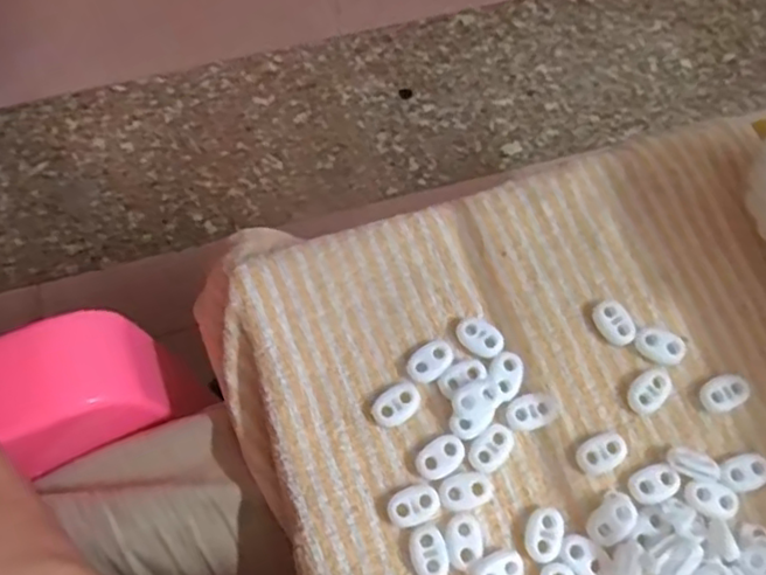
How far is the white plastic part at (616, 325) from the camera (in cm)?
34.4
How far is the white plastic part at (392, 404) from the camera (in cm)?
33.0
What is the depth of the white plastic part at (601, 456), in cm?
32.6
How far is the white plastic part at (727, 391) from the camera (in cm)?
33.5
